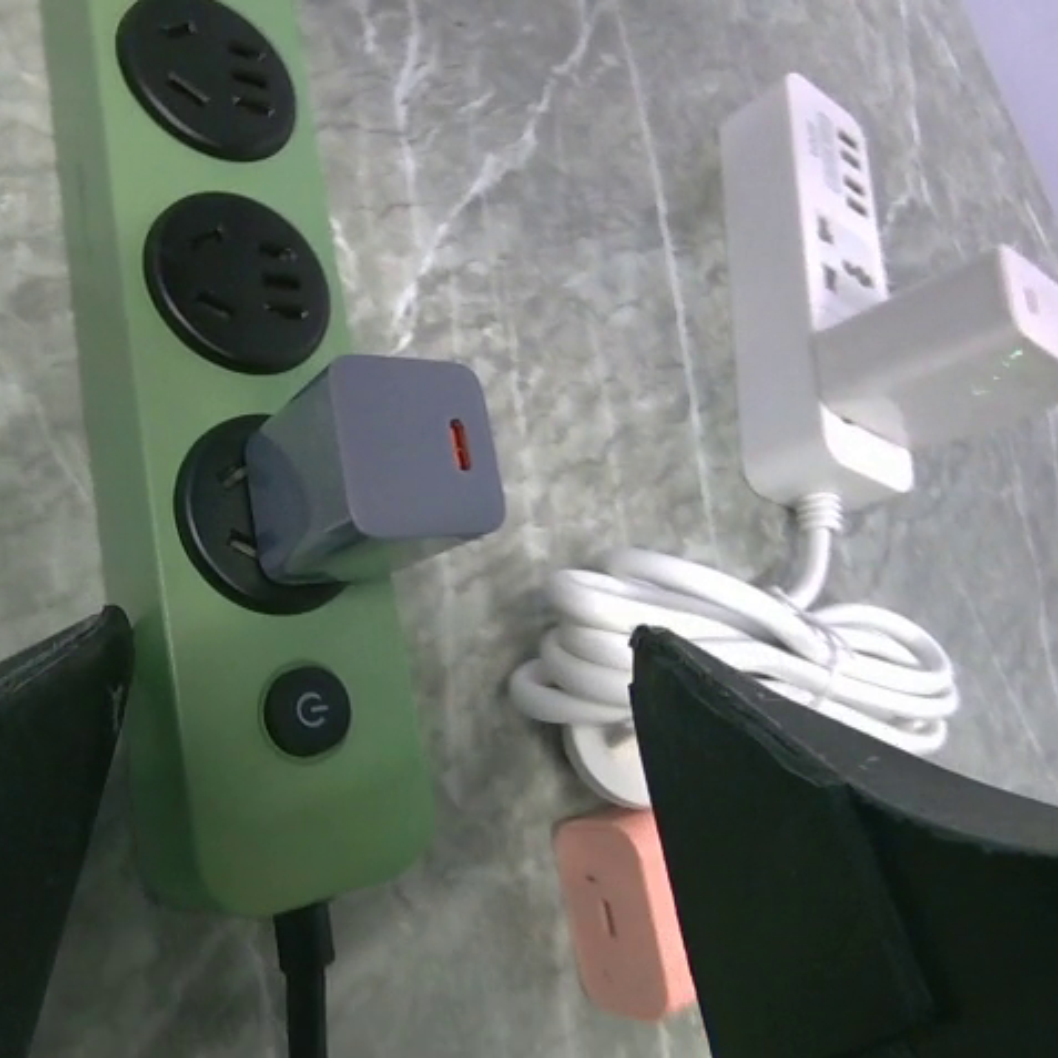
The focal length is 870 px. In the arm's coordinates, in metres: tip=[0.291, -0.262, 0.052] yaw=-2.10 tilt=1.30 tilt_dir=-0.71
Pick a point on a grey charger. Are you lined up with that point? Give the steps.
Grey charger: at (375, 475)
Going straight down, the gripper lands at: (351, 651)
Gap right in the image ~ -0.017 m (as if seen from straight overhead; perspective puts the point's pixel right of the landing spot)
Gap up in the image ~ 0.017 m
Image right, in the arm's axes = (cos(yaw), sin(yaw)) = (cos(-2.10), sin(-2.10)) = (-0.505, -0.863)
Image up, in the arm's axes = (-sin(yaw), cos(yaw)) = (0.863, -0.505)
Move = gap right * image right + gap up * image up = -0.017 * (-0.505, -0.863) + 0.017 * (0.863, -0.505) = (0.023, 0.006) m
New position = tip + move = (0.291, -0.262) + (0.023, 0.006) = (0.314, -0.256) m
Distance to move = sqrt(0.023**2 + 0.006**2) = 0.024 m
Lined up (within 0.02 m)? 0.024 >= 0.02, so no
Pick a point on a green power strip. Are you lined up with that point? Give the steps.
Green power strip: at (251, 830)
Going straight down, the gripper lands at: (351, 651)
Gap right in the image ~ -0.015 m
Gap up in the image ~ -0.031 m
Image right, in the arm's axes = (cos(yaw), sin(yaw)) = (cos(-2.10), sin(-2.10)) = (-0.505, -0.863)
Image up, in the arm's axes = (-sin(yaw), cos(yaw)) = (0.863, -0.505)
Move = gap right * image right + gap up * image up = -0.015 * (-0.505, -0.863) + (-0.031) * (0.863, -0.505) = (-0.019, 0.029) m
New position = tip + move = (0.291, -0.262) + (-0.019, 0.029) = (0.272, -0.233) m
Distance to move = sqrt((-0.019)**2 + 0.029**2) = 0.035 m
Lined up (within 0.02 m)? 0.035 >= 0.02, so no
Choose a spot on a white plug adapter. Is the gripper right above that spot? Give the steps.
White plug adapter: at (985, 344)
Going straight down, the gripper lands at: (351, 651)
Gap right in the image ~ 0.158 m
Gap up in the image ~ 0.096 m
Image right, in the arm's axes = (cos(yaw), sin(yaw)) = (cos(-2.10), sin(-2.10)) = (-0.505, -0.863)
Image up, in the arm's axes = (-sin(yaw), cos(yaw)) = (0.863, -0.505)
Move = gap right * image right + gap up * image up = 0.158 * (-0.505, -0.863) + 0.096 * (0.863, -0.505) = (0.003, -0.185) m
New position = tip + move = (0.291, -0.262) + (0.003, -0.185) = (0.294, -0.447) m
Distance to move = sqrt(0.003**2 + (-0.185)**2) = 0.185 m
Lined up (within 0.02 m)? 0.185 >= 0.02, so no
